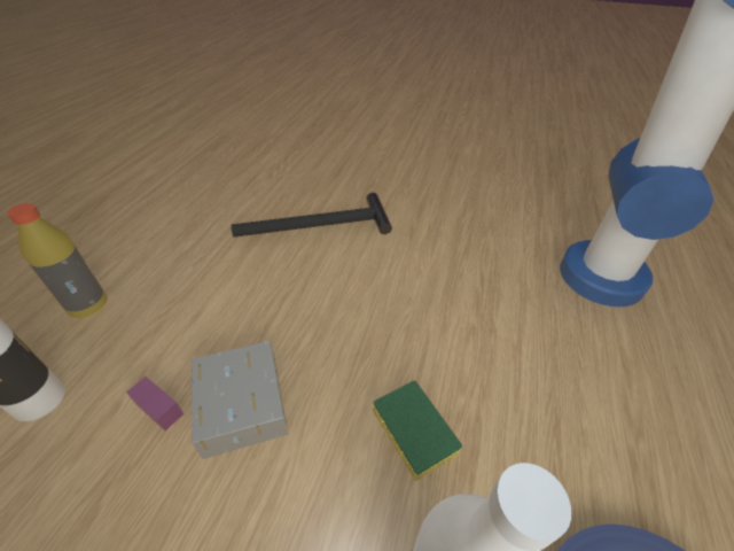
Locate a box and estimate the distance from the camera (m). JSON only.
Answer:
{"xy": [235, 400], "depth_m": 0.478}

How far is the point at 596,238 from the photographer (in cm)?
64.5

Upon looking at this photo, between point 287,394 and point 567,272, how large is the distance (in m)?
0.49

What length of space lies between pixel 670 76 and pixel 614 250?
245 mm

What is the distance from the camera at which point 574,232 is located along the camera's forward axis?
31.26 inches

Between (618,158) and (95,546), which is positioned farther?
(618,158)

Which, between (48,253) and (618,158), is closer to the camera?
(48,253)

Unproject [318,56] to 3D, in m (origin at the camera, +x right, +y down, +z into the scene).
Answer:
(-0.190, -0.850, 1.564)

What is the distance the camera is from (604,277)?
0.65 m

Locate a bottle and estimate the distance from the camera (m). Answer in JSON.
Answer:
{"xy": [57, 262], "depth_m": 0.551}

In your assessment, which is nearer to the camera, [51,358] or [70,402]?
[70,402]

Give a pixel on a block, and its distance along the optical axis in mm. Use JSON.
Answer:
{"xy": [155, 403], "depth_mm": 489}

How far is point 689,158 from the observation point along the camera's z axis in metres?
0.50

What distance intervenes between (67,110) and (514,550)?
1487 mm

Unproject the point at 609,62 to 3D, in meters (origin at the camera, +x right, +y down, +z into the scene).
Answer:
(0.948, -0.831, 1.572)

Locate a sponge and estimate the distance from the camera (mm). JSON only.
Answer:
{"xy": [416, 429], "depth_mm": 476}

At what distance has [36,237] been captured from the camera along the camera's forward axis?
526mm

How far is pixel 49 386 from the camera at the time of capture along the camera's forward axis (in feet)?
1.65

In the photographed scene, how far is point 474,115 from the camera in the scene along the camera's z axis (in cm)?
119.0

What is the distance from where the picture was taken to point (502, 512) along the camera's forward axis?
0.17 m

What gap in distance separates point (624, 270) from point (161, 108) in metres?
1.25
